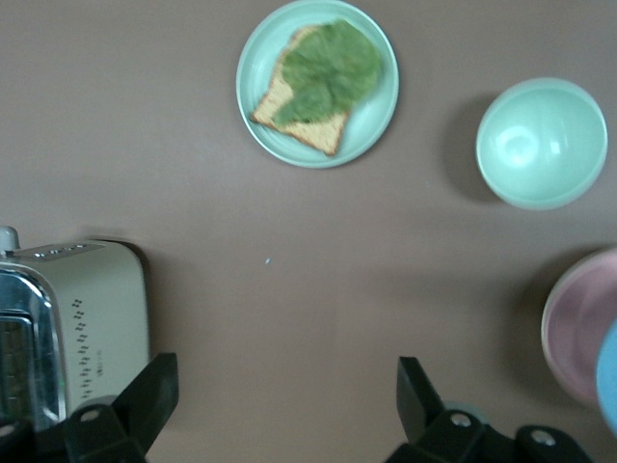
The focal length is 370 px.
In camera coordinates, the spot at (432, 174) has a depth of 477 millimeters.
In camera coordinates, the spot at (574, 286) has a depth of 438 millimeters.
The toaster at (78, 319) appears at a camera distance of 401 millimeters.
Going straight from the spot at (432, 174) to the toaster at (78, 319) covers 447 millimeters.
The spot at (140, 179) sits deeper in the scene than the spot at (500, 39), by 78 millimeters.
